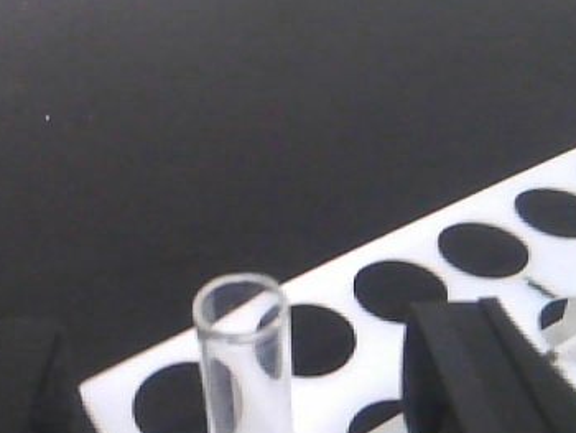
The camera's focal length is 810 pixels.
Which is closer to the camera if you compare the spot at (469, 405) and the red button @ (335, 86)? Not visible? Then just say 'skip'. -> skip
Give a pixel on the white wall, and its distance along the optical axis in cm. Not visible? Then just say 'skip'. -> skip
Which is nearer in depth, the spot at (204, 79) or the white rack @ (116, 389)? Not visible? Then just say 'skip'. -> The white rack @ (116, 389).
